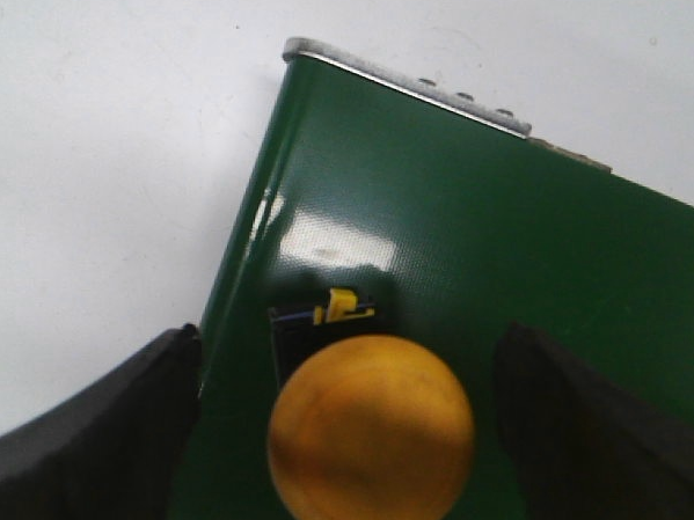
Operator: Can you tell how far the white table near [94, 158] is from the camera?
Robot: ~23 centimetres
Operator: How far back from the lens is the spot at pixel [648, 236]?
Robot: ~19 centimetres
Operator: Q: distance between the yellow button near [372, 436] and the white table near [94, 158]?
Robot: ~17 centimetres
Operator: Going by depth from the camera, is the spot at pixel [666, 171] the nearer one relative to the yellow button near [372, 436]? Yes or no?
Robot: no
Operator: What's the z-distance of the spot at pixel [58, 49] from the camera?
Robot: ~22 centimetres
